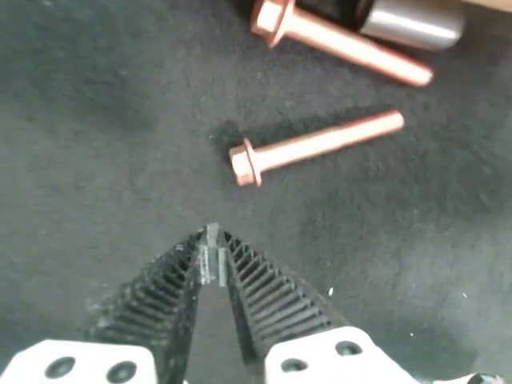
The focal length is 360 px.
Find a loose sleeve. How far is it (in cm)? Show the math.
Location: (410, 22)
Edge pixels: (356, 25), (463, 25)
Apparent size = 463 - 356 = 107 px
Physical size ≈ 3.9 cm
Depth = focal length × physical size / apparent size = 360 × 3.9 / 107 = 13.1 cm
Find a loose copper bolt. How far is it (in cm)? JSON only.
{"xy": [311, 149], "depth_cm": 15.7}
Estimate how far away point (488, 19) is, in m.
0.148
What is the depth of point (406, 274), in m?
0.190
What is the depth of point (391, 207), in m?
0.175
